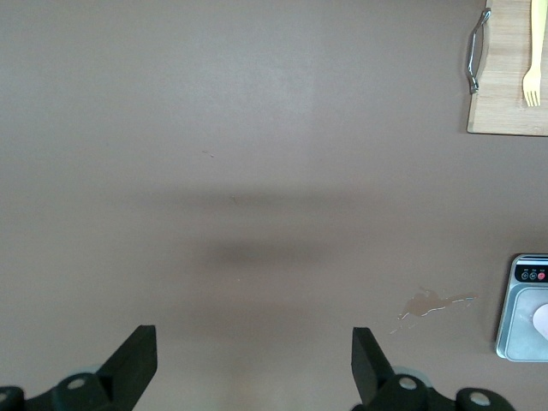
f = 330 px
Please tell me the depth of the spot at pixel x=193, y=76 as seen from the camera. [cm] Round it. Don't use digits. forty-nine centimetres
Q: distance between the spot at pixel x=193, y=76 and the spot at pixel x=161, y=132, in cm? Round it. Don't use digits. ten centimetres
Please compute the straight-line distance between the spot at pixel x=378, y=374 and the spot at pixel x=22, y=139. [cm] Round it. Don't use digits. sixty centimetres
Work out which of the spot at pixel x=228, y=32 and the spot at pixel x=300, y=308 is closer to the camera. the spot at pixel x=228, y=32
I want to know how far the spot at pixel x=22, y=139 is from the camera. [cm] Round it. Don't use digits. fifty centimetres
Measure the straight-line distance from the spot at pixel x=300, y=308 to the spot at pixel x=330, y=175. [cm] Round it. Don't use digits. twenty-four centimetres
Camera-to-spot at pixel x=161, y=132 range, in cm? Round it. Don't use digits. fifty-one centimetres
